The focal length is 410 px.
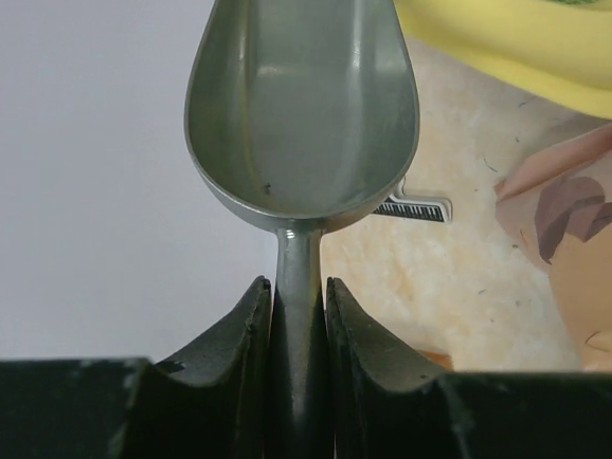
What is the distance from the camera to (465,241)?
13.51 inches

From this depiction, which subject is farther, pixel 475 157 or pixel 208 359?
pixel 475 157

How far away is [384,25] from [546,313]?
0.238m

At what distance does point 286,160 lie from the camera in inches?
6.82

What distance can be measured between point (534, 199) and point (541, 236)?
0.085ft

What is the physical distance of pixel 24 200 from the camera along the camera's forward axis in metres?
0.468

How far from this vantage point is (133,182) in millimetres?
528

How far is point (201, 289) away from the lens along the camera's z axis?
60.3 cm

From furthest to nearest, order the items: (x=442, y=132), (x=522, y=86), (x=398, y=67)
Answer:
(x=442, y=132) > (x=522, y=86) > (x=398, y=67)

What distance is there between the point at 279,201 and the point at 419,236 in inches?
9.70

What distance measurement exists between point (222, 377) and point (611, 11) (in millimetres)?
182

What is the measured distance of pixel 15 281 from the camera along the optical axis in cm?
47.6

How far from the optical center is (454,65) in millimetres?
323

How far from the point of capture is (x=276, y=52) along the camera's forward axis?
184mm

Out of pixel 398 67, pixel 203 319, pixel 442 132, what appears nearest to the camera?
pixel 398 67

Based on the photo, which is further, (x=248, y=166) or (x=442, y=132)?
(x=442, y=132)

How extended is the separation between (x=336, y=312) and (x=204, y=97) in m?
0.097

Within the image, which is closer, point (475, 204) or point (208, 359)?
point (208, 359)

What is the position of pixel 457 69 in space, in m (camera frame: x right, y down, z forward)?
(0.117, -0.124, 0.321)

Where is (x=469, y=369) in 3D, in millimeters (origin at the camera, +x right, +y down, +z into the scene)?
(144, 123, 362)

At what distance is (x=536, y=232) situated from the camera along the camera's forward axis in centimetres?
24.7

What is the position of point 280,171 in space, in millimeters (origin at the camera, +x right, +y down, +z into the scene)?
(-11, -24, 171)

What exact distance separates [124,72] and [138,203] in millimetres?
162
